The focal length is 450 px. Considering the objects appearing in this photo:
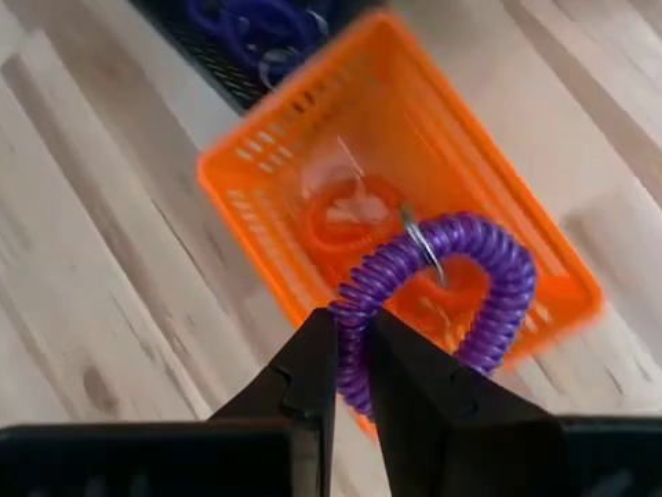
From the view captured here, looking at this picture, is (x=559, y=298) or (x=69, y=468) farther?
(x=559, y=298)

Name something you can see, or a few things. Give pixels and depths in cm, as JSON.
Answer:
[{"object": "orange basket", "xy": [279, 174], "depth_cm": 24.7}, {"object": "purple keychain", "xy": [448, 298], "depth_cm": 22.3}]

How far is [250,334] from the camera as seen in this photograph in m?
0.267

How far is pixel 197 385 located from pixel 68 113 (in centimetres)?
19.9

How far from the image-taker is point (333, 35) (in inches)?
9.48

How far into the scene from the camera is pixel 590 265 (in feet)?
0.749

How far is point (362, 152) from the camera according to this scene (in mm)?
241

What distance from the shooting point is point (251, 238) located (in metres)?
0.212

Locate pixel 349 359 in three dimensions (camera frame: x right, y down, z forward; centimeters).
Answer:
(0.4, 2.4, 9.8)

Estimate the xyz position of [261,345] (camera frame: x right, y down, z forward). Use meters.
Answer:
(-0.042, 0.058, 0.266)

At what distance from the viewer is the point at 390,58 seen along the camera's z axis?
205mm

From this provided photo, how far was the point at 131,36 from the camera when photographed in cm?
27.7

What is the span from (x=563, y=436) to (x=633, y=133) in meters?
0.237

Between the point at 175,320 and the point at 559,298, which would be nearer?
the point at 559,298

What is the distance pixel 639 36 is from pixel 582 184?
2.86 inches

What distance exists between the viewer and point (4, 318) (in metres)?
0.305

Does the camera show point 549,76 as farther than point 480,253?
Yes

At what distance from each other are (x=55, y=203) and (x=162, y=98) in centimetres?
10.5
